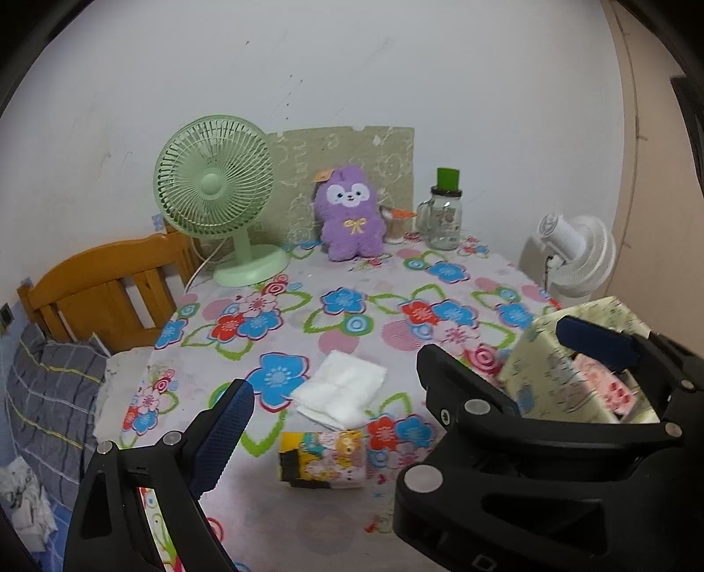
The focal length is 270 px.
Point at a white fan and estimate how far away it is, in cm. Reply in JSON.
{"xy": [583, 245], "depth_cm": 59.5}
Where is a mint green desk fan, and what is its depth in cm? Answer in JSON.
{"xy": [214, 173], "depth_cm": 33.2}
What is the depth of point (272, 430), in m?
0.25
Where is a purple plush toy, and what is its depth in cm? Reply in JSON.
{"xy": [346, 201], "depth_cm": 52.9}
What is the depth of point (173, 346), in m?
0.35
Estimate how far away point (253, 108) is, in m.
0.45
